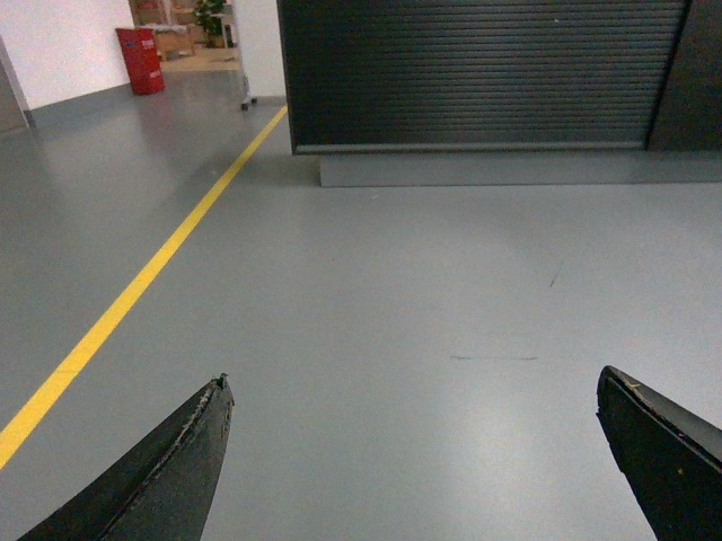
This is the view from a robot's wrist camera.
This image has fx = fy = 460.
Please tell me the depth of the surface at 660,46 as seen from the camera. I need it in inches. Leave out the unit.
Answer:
60
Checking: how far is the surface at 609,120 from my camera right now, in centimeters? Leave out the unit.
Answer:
166
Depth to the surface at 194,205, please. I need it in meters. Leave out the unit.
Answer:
1.69
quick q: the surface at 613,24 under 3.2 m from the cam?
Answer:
yep
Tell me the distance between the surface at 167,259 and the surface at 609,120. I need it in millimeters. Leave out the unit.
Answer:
1601
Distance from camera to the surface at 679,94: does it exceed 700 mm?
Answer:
yep
